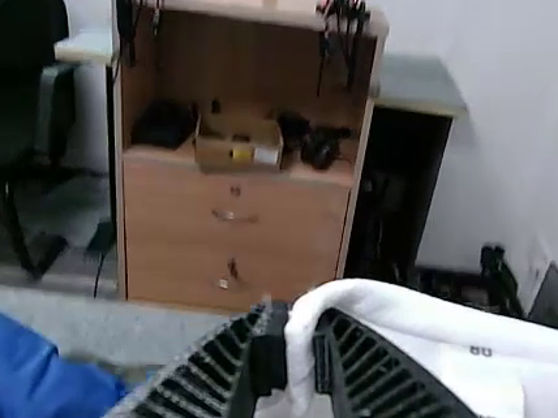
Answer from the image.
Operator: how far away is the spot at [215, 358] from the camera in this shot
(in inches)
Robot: Close to 4.4 in.
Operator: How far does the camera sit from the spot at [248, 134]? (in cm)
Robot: Its depth is about 137.3 cm.
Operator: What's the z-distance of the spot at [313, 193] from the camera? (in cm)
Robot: Close to 128.1 cm.
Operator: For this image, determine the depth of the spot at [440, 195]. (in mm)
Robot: It's 1836 mm away.
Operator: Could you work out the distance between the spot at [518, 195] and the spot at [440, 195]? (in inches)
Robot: ~9.2 in
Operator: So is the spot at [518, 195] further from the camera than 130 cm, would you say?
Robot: yes
